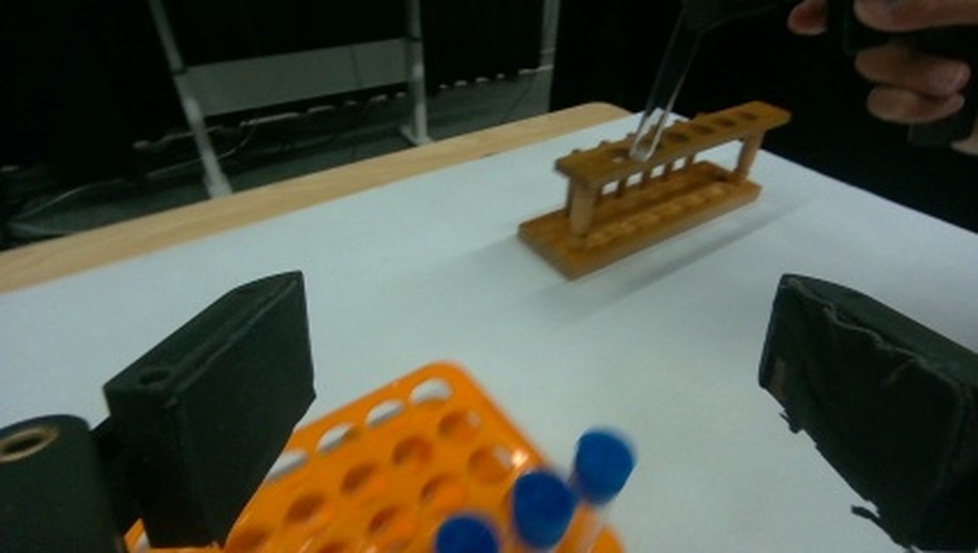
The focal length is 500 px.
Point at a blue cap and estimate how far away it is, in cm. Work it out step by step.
Location: (605, 457)
Opposite edges: (576, 454), (624, 481)
Size in the image = √((624 - 576)² + (481 - 454)²) = 55 px
Real size ≈ 1.4 cm
Distance = focal length · real size / size in the image = 500 · 1.4 / 55 = 12.7 cm
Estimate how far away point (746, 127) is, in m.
0.409
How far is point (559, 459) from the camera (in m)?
0.262
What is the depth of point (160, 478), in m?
0.060
